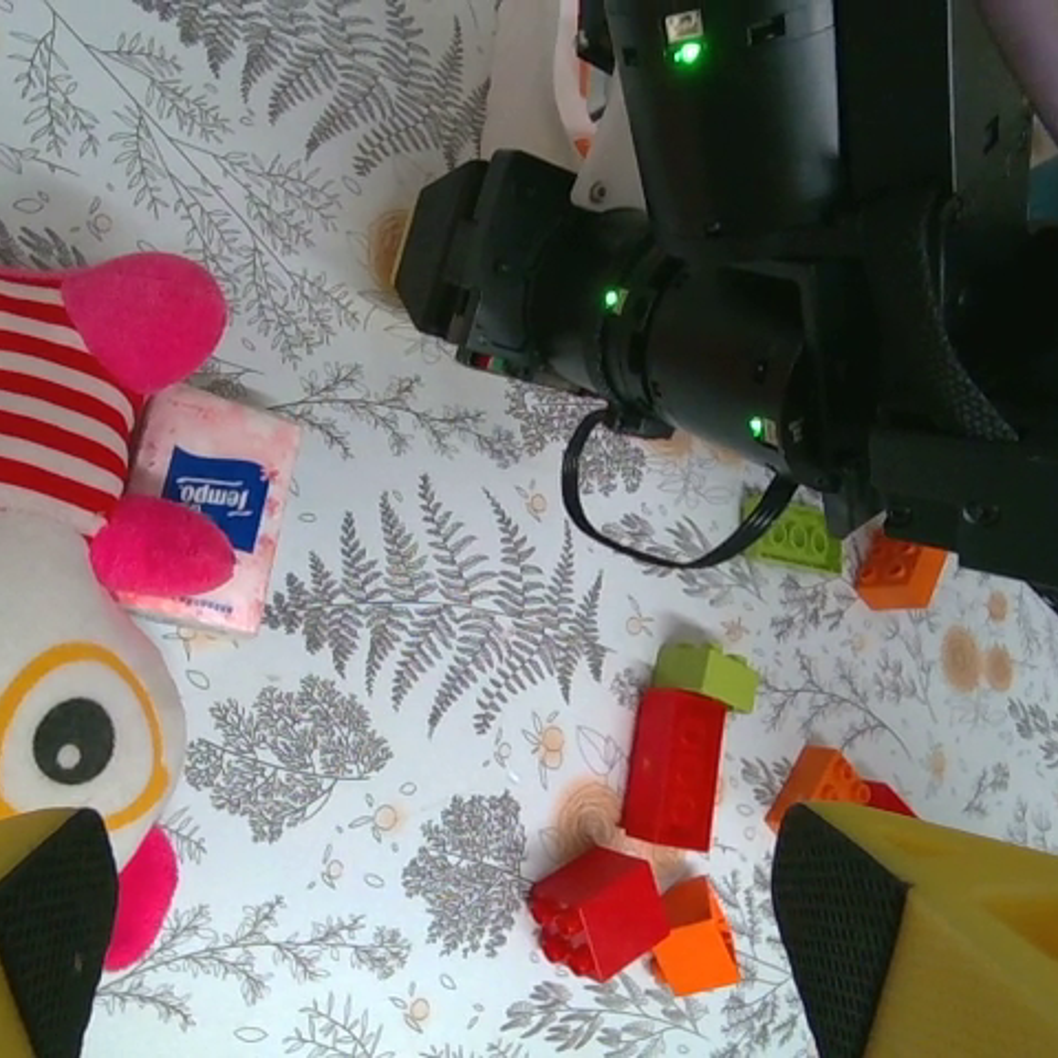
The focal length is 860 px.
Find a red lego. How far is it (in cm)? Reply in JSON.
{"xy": [598, 909], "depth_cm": 32.3}
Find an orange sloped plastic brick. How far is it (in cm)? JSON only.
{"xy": [695, 959], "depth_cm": 35.4}
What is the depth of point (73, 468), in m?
0.225
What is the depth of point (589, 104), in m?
0.304
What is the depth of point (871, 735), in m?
0.460
